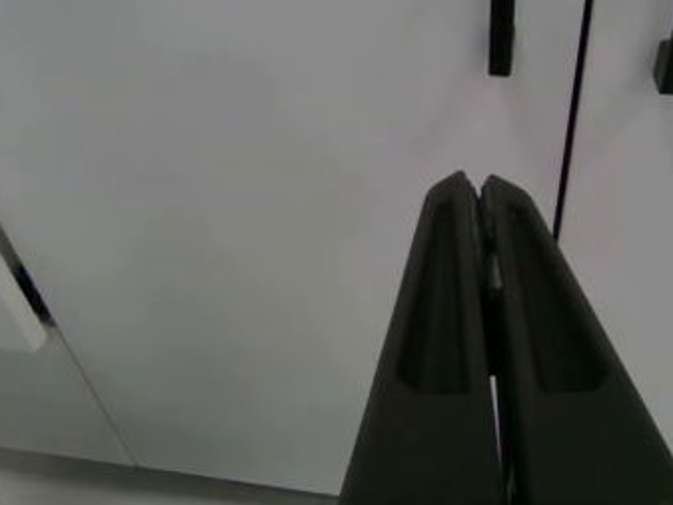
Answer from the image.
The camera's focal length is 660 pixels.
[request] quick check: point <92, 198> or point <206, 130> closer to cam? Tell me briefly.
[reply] In the comparison between point <92, 198> and point <206, 130>, the closer to the camera is point <206, 130>.
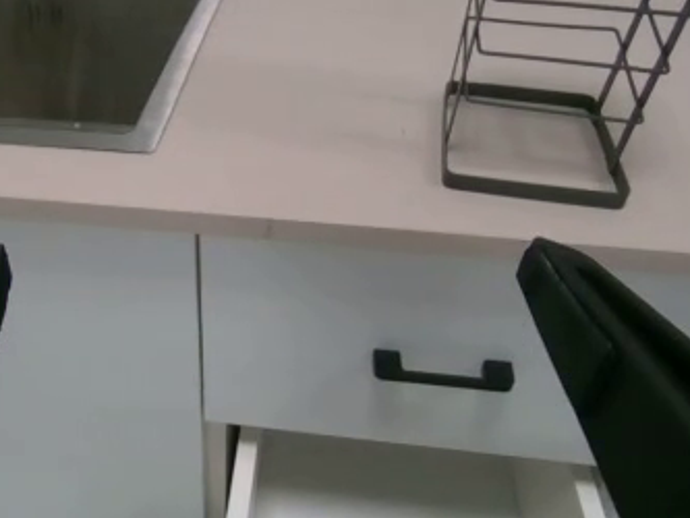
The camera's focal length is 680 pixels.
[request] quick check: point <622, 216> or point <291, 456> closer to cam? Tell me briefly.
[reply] In the comparison between point <622, 216> and point <291, 456>, the closer to the camera is point <622, 216>.
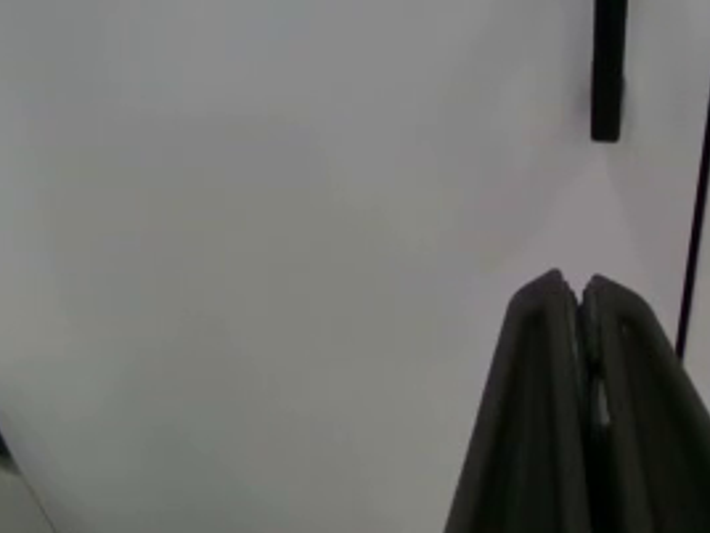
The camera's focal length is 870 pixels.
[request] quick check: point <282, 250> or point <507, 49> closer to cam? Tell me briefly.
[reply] In the comparison between point <282, 250> and point <507, 49>, the closer to the camera is point <507, 49>.
